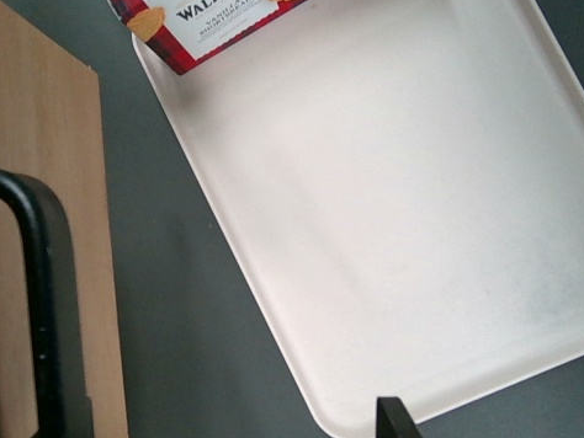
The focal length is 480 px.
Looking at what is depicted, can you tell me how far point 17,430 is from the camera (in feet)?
0.45

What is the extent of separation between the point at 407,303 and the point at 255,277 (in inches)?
4.52

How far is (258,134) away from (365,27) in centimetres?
11.1

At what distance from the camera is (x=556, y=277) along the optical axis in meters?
0.34

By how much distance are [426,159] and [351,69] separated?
87 mm

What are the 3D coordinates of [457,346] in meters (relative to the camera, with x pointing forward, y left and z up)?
(0.349, -0.120, -0.093)

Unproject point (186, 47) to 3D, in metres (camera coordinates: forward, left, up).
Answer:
(0.341, 0.076, 0.123)

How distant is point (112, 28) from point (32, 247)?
330 millimetres

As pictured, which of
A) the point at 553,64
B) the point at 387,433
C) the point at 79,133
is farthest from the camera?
the point at 553,64

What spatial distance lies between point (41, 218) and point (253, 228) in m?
0.26

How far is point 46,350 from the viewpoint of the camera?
4.23 inches

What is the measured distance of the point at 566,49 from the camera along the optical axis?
0.35 meters

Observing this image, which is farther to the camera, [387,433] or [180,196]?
[180,196]

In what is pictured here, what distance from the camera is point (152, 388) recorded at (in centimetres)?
37.6

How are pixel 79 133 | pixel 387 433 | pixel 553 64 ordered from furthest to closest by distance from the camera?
pixel 553 64 → pixel 79 133 → pixel 387 433

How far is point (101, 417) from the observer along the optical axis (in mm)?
182

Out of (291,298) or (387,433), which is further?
(291,298)

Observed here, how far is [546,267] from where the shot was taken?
34.4 centimetres

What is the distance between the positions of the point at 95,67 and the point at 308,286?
250 mm

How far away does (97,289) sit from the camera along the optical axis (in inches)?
7.82

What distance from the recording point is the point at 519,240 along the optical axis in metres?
0.35

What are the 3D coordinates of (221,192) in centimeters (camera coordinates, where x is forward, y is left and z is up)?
(37.1, 5.6, 2.0)
